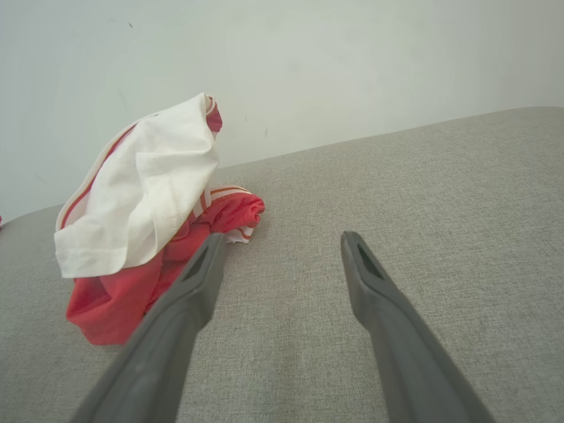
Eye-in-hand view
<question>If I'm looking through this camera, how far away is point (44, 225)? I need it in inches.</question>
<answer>17.7 in</answer>
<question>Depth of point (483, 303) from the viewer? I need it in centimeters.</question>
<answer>16.2 cm</answer>
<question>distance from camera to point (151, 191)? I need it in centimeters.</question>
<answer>19.5 cm</answer>
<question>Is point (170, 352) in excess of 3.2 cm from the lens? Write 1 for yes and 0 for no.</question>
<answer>1</answer>
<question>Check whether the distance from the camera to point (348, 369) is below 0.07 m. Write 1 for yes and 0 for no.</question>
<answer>0</answer>
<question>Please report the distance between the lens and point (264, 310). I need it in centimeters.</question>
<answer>19.8 cm</answer>
